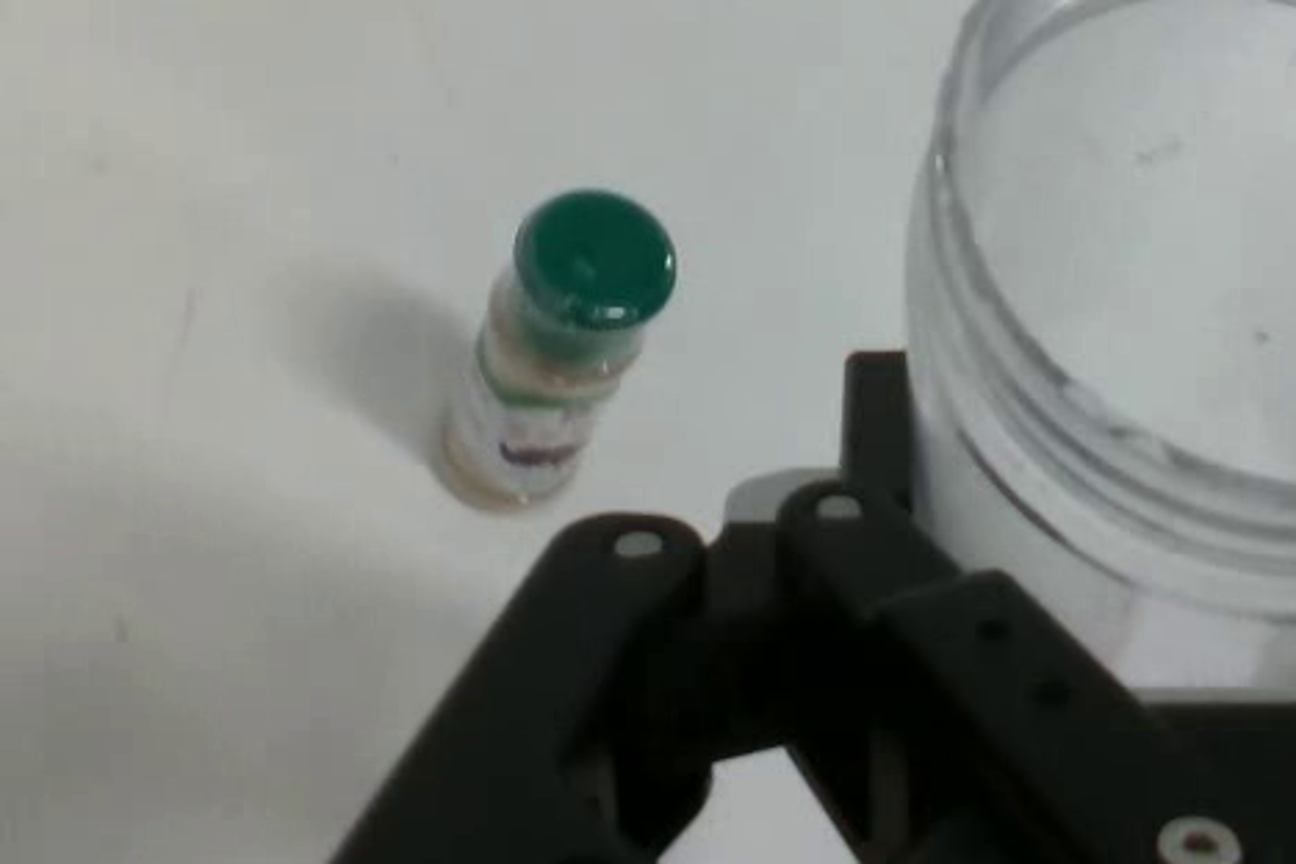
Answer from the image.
Operator: Edge to edge, how wide is the small green-capped spice bottle, in mm? Tell me briefly.
Robot: The width across the small green-capped spice bottle works out to 35 mm.
